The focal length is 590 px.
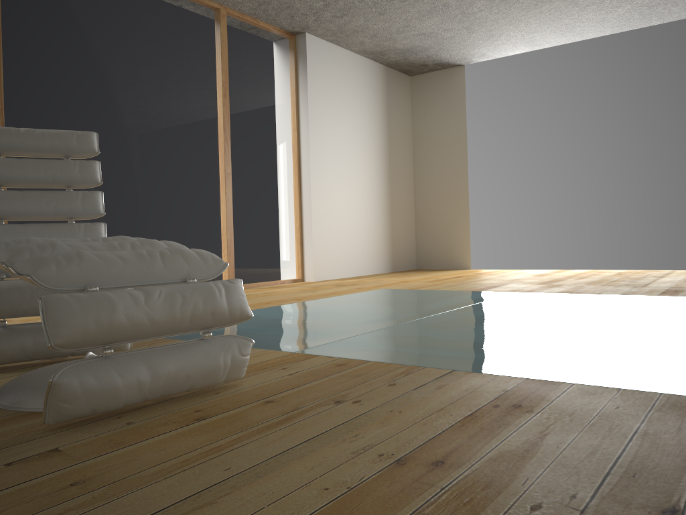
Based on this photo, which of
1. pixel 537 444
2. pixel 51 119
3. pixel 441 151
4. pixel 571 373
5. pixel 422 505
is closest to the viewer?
pixel 422 505

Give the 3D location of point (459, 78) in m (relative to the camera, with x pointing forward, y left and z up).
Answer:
(7.16, -1.41, 1.95)

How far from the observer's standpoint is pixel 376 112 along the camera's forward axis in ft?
22.5

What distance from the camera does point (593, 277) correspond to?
5.21 m

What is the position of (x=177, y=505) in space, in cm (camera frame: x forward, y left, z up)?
(92, 26, -41)

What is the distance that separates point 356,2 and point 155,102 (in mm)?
1944

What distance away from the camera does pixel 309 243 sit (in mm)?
5850

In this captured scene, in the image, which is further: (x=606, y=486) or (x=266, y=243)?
(x=266, y=243)

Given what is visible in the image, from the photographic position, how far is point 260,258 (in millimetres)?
5441

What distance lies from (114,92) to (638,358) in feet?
12.4

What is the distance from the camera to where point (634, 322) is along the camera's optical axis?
2597mm

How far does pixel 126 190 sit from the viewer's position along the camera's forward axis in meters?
4.32

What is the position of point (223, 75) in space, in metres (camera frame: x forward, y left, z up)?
(5.10, 1.03, 1.41)

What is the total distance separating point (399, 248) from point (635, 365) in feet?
17.9

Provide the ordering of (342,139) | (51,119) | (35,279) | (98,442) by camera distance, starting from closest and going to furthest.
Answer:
1. (98,442)
2. (35,279)
3. (51,119)
4. (342,139)

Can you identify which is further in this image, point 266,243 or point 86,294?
point 266,243

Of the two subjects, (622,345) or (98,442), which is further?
(622,345)

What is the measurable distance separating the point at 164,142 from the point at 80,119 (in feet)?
2.28

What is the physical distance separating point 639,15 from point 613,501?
5920mm

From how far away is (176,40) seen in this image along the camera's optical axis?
186 inches

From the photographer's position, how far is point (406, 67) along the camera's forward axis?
7.14m

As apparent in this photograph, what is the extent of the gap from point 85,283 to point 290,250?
4.34 meters

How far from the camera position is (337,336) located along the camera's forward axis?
249 centimetres
